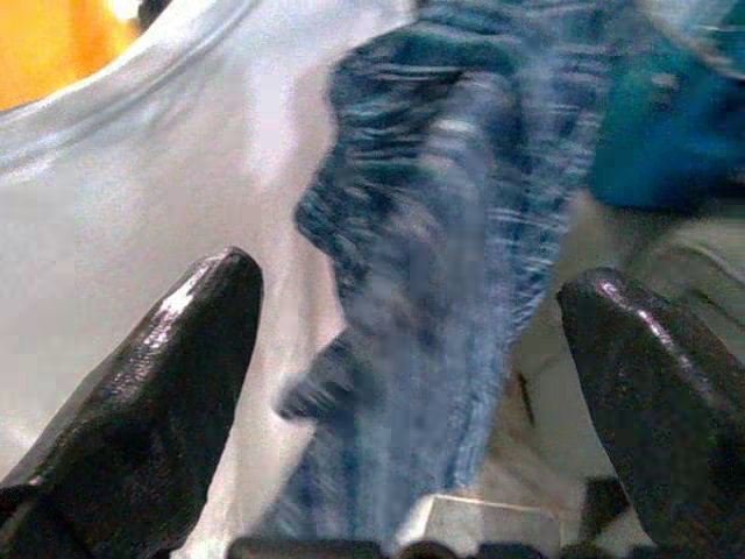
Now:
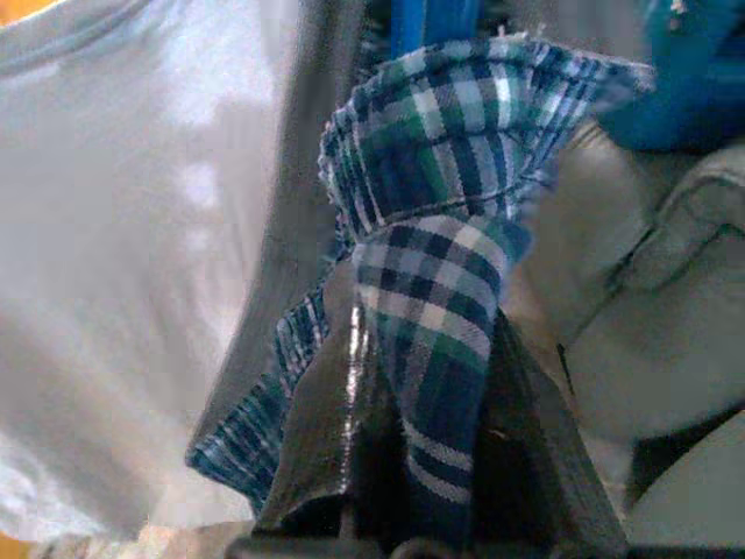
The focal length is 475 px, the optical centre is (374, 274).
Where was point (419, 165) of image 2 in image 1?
moved
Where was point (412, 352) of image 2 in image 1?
moved
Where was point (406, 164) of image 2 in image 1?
moved
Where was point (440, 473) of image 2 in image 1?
moved
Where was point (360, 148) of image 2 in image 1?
moved
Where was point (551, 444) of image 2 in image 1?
on the gripper
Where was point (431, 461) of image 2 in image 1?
moved
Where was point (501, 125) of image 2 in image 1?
moved
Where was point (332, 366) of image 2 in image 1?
on the gripper
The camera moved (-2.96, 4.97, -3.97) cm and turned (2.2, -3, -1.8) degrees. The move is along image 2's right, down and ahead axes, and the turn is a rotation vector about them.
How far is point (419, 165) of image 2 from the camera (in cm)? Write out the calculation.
Same point in image 1: it moved, so can't triangulate
Estimated depth: about 7.3 cm
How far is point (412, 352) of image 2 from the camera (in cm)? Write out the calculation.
Same point in image 1: it moved, so can't triangulate
Estimated depth: about 6.1 cm
